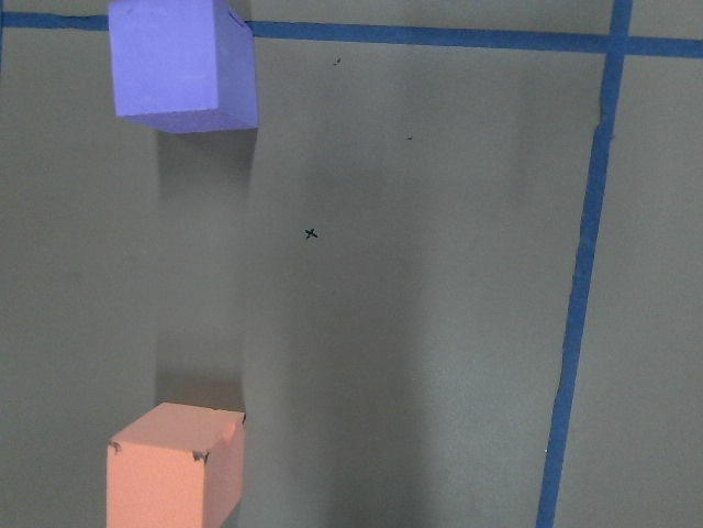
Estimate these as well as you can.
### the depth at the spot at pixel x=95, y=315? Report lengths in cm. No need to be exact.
35 centimetres

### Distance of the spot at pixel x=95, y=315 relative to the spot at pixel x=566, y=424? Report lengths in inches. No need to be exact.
12 inches

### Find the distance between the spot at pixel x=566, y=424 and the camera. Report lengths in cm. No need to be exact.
31 centimetres

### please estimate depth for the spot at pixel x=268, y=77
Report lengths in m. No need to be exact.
0.32 metres

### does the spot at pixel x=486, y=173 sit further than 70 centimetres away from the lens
no

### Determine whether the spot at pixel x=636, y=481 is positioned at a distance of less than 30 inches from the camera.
yes

